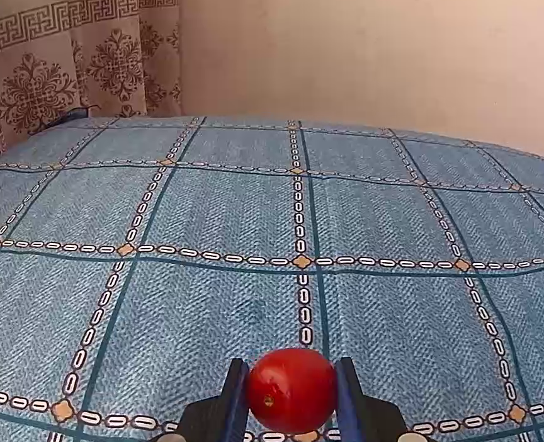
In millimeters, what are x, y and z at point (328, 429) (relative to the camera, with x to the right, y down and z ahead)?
(27, 101, 169)

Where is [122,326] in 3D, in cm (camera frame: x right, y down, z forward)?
(-8.9, 6.0, 21.0)

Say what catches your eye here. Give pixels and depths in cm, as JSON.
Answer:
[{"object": "red tomato", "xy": [291, 390], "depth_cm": 10.2}, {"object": "blue patterned bedspread", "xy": [232, 246], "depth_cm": 28.0}]

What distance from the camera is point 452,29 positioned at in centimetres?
91.8

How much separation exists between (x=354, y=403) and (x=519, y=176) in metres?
0.440

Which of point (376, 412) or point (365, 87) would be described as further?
point (365, 87)

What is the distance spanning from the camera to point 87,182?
0.337m

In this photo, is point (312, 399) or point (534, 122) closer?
point (312, 399)

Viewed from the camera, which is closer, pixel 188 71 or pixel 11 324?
pixel 11 324

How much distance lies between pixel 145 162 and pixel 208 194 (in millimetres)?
92

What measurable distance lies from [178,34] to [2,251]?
89.0 centimetres

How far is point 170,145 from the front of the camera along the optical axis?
409mm

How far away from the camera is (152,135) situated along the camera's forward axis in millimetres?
441

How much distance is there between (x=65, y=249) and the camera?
0.265m

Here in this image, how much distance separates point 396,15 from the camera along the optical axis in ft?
3.034

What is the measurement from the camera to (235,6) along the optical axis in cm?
95.4

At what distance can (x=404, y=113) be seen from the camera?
1.075m

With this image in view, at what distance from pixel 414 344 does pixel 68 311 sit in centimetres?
21.9
